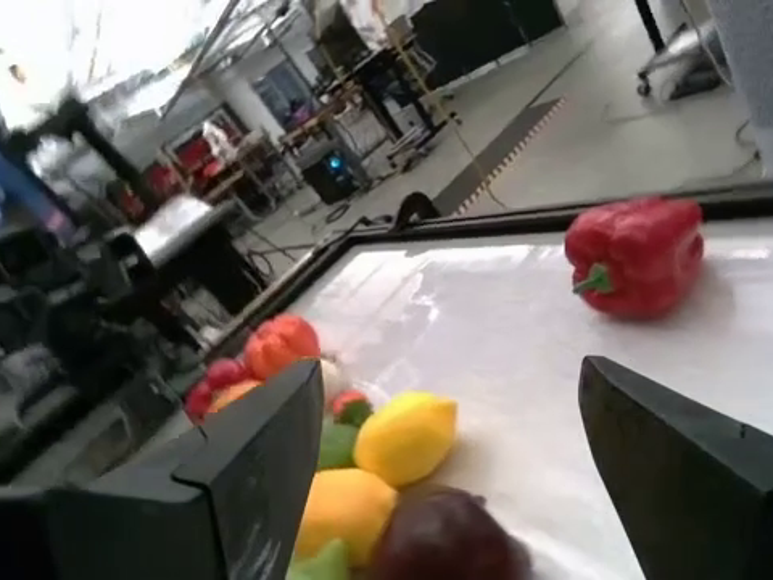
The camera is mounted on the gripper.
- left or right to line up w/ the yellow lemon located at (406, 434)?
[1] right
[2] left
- [2] left
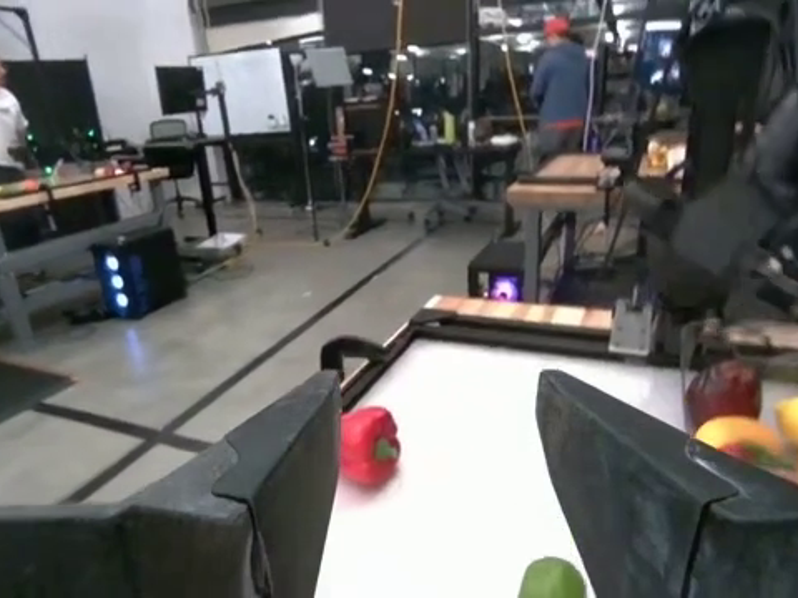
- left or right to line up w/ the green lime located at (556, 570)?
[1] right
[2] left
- [1] right
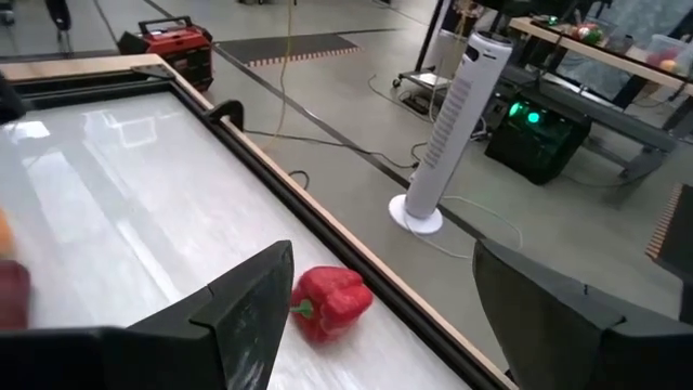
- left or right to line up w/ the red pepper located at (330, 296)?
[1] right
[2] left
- [2] left
